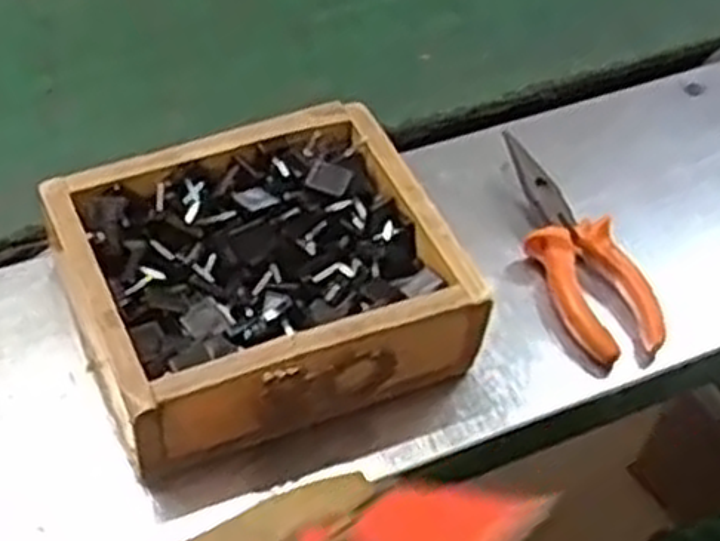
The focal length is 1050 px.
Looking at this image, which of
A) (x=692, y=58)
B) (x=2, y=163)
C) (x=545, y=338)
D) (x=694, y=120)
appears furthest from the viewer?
(x=692, y=58)

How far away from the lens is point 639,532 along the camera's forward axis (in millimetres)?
1526

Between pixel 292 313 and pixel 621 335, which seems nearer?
pixel 292 313

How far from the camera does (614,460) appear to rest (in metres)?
1.51

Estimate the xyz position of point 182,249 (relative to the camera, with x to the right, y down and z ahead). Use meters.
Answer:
(-0.088, -0.010, 0.518)

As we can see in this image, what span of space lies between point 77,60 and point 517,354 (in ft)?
1.24

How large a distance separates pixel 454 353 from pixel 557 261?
0.10 meters

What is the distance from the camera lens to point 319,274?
1.758 ft

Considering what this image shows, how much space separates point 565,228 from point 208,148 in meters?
0.20

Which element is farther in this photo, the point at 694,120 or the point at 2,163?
the point at 694,120

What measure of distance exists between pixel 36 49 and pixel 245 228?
0.29m

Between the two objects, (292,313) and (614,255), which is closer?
(292,313)

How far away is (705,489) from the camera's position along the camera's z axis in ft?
4.46

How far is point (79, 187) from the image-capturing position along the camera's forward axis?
52.0 centimetres

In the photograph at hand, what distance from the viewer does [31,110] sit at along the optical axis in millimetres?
682

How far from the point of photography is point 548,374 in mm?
551

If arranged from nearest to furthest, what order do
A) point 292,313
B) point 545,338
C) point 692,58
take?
point 292,313, point 545,338, point 692,58

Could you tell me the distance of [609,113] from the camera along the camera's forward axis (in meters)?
0.71

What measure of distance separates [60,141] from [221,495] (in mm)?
285

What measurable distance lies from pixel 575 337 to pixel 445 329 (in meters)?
0.10

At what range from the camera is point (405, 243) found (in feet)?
1.78

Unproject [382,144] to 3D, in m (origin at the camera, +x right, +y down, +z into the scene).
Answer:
(0.012, -0.066, 0.558)

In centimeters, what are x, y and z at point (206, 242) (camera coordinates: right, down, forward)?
(-7.7, -1.4, 52.3)
